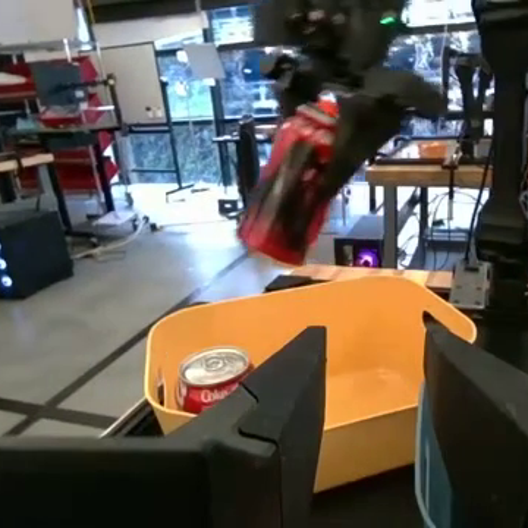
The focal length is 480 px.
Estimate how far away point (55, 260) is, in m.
3.20
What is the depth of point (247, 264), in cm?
328.0
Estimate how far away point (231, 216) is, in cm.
440.3
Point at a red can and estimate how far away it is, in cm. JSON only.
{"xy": [217, 367], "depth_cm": 36.4}
